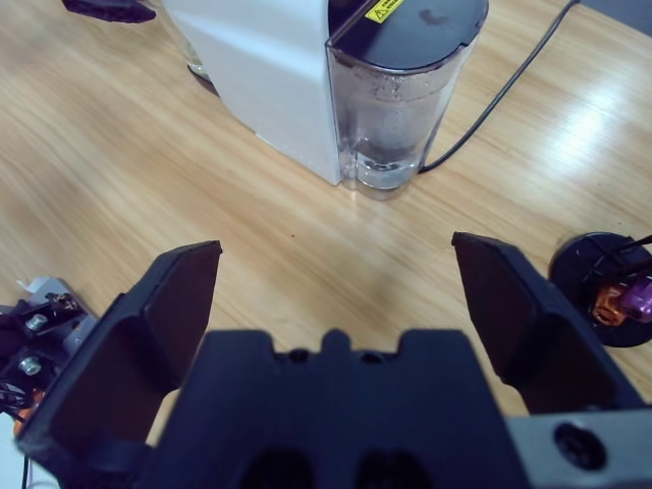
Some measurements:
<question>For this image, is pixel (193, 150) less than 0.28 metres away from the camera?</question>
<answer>No.</answer>
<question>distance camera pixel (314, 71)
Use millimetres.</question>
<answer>Around 203 millimetres.</answer>
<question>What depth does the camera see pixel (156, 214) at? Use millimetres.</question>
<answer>Around 349 millimetres.</answer>
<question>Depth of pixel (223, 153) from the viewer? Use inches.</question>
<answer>Around 14.4 inches.</answer>
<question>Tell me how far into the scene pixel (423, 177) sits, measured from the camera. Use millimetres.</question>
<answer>Around 337 millimetres.</answer>
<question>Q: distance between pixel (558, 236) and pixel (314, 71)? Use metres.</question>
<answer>Around 0.282 metres.</answer>
